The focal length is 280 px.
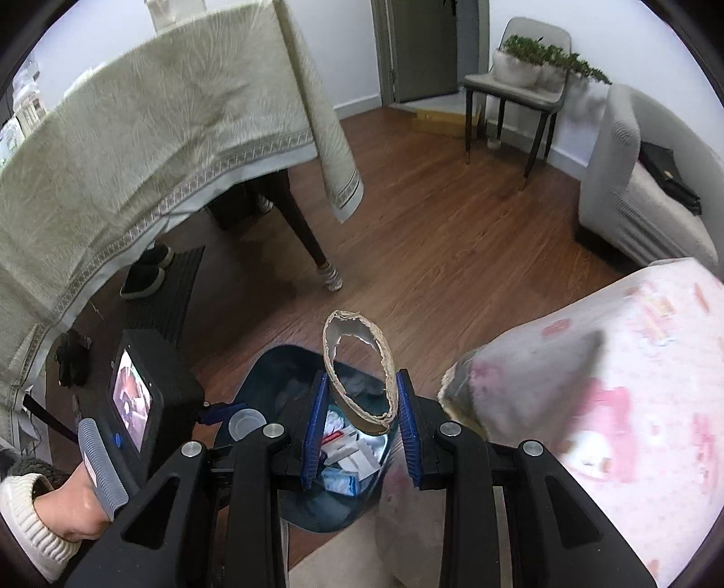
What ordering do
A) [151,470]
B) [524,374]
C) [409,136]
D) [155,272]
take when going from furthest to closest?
[409,136] → [155,272] → [524,374] → [151,470]

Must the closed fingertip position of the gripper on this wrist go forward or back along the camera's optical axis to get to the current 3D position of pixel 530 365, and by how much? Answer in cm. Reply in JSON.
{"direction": "forward", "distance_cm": 4.2}

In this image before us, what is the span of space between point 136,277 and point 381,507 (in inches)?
46.45

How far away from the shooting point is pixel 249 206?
3.343ft

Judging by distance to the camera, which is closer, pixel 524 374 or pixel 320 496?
pixel 524 374

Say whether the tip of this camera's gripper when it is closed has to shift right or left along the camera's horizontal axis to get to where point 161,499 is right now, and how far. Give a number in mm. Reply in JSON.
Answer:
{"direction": "left", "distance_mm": 51}

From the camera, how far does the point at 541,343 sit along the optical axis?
0.558 feet

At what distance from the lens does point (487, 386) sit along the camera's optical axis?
223 mm

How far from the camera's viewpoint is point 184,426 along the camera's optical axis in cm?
11.6

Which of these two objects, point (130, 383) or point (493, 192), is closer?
point (130, 383)

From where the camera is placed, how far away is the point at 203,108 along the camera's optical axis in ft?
0.83

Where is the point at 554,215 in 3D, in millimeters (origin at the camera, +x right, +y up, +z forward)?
(782, 367, 886)

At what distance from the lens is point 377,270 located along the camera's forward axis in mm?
812

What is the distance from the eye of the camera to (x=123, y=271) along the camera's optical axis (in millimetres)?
1019

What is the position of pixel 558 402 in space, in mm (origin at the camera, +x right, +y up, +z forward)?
(113, -56, 124)

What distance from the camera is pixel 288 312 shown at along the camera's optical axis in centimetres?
76.4

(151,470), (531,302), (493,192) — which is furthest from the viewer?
(493,192)

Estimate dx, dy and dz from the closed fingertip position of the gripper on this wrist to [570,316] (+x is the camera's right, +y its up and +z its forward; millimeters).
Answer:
(151, 29, 32)

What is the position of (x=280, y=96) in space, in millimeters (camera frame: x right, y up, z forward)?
(-112, 287, 290)

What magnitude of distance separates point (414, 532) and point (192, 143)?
48.4 cm

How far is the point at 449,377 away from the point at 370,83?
2.10 m

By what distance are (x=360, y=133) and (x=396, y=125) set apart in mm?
248

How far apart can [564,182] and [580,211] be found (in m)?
0.47

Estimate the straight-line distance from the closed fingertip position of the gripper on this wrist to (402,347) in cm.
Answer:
55.4

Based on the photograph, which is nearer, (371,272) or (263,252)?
(371,272)

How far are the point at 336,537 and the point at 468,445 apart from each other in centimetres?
58.3

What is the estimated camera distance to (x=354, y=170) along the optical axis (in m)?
0.44
